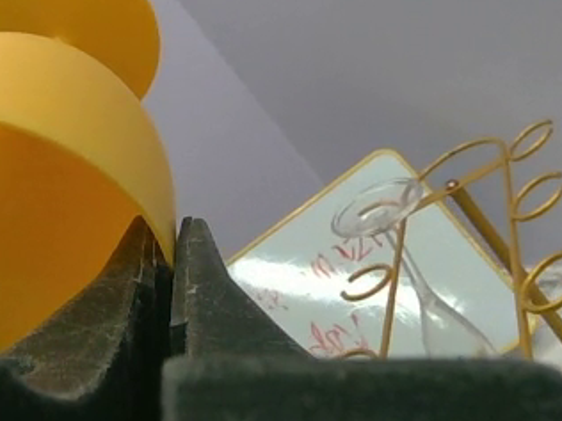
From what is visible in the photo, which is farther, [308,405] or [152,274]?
[152,274]

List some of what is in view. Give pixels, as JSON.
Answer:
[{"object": "clear wine glass", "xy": [431, 311]}]

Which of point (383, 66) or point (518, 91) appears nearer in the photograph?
point (518, 91)

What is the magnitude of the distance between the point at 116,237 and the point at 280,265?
73.0 centimetres

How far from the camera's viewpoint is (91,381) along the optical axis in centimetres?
6.5

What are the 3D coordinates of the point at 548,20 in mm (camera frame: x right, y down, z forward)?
(261, -187, 697)

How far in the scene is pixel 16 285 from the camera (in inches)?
6.85

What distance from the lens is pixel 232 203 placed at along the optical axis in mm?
1051

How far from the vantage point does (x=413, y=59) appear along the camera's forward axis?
0.84 meters

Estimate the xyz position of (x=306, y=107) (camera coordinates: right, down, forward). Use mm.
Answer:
(37, -153, 1035)

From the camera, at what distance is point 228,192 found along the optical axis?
1.05m

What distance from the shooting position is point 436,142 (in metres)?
0.92

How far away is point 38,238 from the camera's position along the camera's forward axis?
17.9cm

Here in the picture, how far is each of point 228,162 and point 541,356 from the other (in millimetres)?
493

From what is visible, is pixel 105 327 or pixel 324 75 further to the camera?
pixel 324 75

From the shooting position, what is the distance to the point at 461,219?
92.2cm

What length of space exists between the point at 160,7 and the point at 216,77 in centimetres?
13.5
